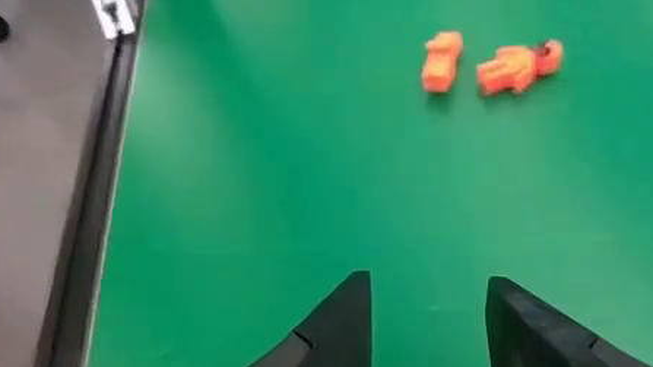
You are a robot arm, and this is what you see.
Which way do you shift the gripper sideways to narrow the gap between it and the small ridged orange plastic decoration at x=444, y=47?
[a] right
[b] left
a
In the frame, are the jaws right or left of the orange skeleton figurine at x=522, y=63?
[a] right
[b] left
b
